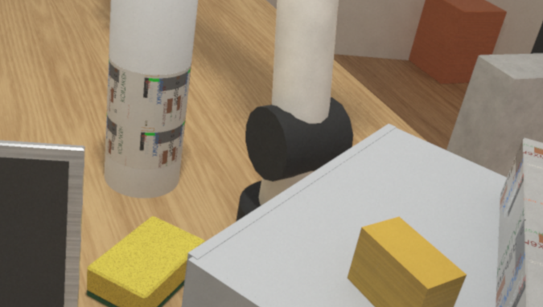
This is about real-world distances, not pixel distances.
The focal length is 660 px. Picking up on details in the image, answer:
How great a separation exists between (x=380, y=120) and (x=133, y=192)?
0.433m

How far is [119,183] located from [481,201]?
0.431 meters

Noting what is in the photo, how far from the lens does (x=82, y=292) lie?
612 millimetres

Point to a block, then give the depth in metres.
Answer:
(405, 277), 0.321 metres

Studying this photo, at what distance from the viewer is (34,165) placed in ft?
1.404

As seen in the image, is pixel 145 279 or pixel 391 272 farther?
pixel 145 279

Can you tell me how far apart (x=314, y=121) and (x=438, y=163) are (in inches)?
7.39

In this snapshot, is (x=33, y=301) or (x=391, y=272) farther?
(x=33, y=301)

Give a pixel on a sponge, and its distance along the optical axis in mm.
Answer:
(141,269), 600 mm

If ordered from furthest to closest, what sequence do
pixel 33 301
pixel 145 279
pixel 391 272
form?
pixel 145 279 → pixel 33 301 → pixel 391 272

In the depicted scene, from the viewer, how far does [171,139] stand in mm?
729

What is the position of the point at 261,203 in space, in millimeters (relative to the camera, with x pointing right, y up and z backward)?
(-11, -54, -716)

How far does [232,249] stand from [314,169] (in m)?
0.320

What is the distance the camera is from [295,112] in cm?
64.7

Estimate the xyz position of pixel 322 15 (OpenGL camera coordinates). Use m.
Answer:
(0.048, 0.129, -0.616)

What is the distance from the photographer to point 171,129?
2.369ft

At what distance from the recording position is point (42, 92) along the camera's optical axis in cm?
92.7

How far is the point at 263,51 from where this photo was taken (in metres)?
1.187

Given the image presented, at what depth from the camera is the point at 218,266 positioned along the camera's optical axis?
353mm
